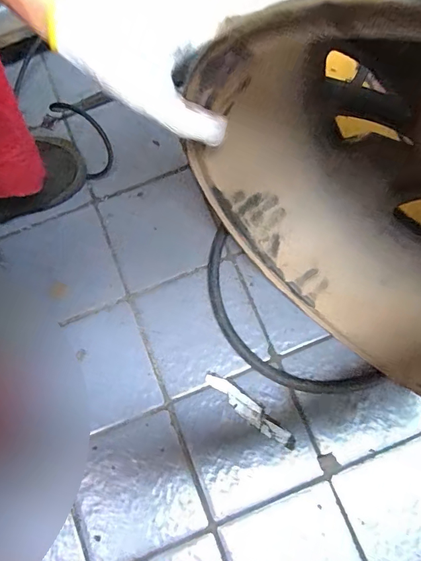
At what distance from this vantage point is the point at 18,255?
58.9 centimetres

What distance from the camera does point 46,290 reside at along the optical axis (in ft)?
1.885

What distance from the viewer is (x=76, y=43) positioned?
286mm

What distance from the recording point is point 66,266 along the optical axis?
582 millimetres

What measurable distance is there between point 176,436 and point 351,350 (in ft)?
0.822

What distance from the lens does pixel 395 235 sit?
527mm

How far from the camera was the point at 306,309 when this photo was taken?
1.788ft

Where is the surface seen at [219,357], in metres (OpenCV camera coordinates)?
(0.012, 0.101, 0.543)

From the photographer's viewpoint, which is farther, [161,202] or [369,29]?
[161,202]

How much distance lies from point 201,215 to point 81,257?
0.585 ft

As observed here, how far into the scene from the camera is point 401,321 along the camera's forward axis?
0.495 metres

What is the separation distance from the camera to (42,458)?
1.664ft

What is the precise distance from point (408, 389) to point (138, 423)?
1.116 feet

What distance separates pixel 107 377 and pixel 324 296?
0.984 feet

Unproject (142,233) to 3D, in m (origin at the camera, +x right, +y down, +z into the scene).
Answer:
(-0.096, -0.067, 0.585)

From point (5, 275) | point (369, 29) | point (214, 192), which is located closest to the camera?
point (369, 29)

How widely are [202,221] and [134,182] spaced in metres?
0.120

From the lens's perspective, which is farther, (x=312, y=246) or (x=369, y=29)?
(x=312, y=246)

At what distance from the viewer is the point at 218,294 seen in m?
0.558

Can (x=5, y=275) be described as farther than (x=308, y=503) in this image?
Yes

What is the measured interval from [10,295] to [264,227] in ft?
1.178

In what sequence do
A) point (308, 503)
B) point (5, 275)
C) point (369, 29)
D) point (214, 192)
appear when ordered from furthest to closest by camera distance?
point (5, 275) → point (308, 503) → point (214, 192) → point (369, 29)

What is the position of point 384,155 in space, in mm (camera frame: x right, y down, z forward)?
(202, -145, 481)
